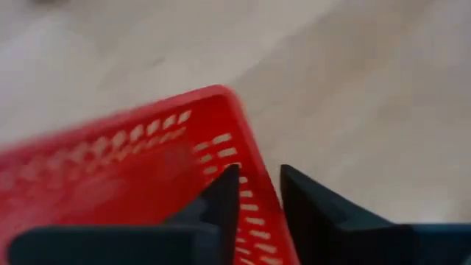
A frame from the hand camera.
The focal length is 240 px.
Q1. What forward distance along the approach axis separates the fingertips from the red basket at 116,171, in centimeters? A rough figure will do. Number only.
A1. 2

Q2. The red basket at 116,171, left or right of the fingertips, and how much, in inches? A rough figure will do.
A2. left by 3

